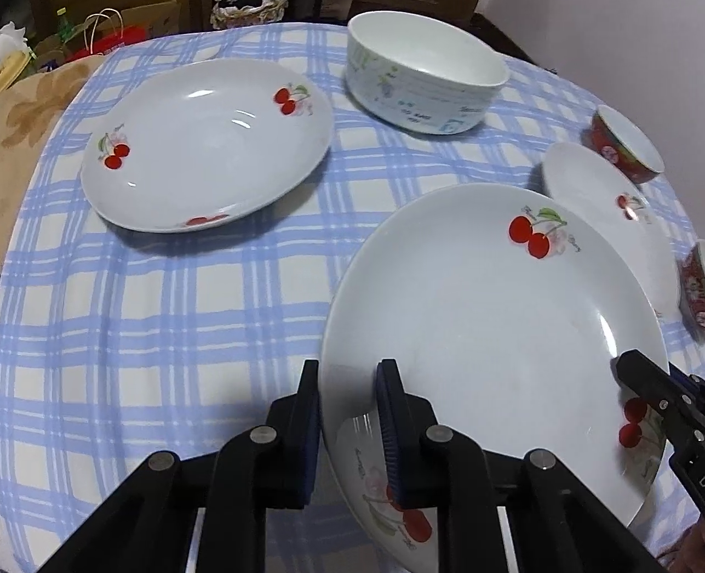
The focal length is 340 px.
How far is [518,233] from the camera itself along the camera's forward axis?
16.6cm

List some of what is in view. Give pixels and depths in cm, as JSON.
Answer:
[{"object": "blue checked tablecloth", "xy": [164, 310], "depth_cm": 17.2}]

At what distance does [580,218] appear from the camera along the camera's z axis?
0.514 ft

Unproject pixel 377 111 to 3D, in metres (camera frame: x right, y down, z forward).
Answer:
(0.021, -0.146, 0.254)

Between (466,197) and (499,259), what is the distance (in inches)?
1.52

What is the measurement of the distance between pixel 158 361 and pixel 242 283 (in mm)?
66

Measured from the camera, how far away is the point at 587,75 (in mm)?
1010

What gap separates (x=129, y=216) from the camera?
0.588 feet

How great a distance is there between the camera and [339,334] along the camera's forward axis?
118 millimetres

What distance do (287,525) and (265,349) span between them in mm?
96

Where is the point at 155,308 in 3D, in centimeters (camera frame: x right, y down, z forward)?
(-11.4, 1.3, 17.1)

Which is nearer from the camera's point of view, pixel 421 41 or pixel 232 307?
pixel 232 307

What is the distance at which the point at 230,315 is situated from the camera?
178mm

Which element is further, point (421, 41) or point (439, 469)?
point (421, 41)

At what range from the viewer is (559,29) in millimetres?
1047

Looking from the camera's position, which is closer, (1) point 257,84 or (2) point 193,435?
(2) point 193,435

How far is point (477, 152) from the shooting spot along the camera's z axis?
0.267 metres

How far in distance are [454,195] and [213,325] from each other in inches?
5.59
